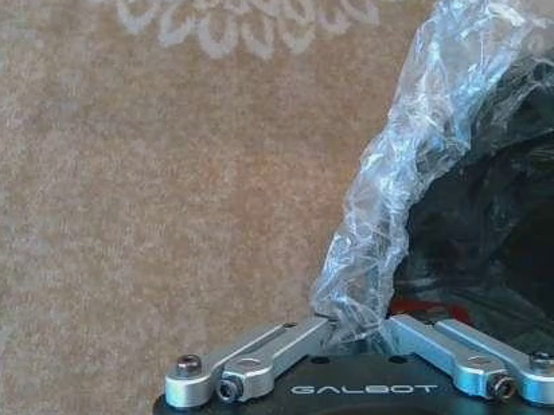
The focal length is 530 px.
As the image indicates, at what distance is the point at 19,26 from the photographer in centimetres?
52.3

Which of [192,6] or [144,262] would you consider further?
[192,6]

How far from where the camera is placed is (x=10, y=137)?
1.571ft

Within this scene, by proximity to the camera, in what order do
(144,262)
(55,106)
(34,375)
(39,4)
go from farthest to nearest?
(39,4), (55,106), (144,262), (34,375)

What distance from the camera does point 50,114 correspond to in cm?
49.2

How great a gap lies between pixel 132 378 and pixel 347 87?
1.116 feet

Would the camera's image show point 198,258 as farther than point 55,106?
No

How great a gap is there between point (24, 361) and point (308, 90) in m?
0.346

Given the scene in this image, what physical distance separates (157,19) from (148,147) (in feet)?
0.490

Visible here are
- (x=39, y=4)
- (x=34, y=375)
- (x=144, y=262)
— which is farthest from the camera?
(x=39, y=4)

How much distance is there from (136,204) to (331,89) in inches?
8.93

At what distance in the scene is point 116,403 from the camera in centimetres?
41.1

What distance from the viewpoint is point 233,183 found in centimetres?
49.1

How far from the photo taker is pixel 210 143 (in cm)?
50.3

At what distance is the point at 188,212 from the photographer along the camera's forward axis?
18.68 inches

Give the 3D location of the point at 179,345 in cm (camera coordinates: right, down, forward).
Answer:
(-7.7, 11.0, 43.2)

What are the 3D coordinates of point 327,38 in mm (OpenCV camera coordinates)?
(55, -184, 568)

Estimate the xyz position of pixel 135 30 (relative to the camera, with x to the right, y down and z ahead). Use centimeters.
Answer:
(-14.2, -17.9, 54.0)

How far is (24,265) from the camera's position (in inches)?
17.34

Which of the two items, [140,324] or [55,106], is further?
[55,106]

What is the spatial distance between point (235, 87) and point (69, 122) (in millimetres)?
157

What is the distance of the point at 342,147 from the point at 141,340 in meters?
0.254

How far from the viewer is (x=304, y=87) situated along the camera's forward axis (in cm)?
54.1
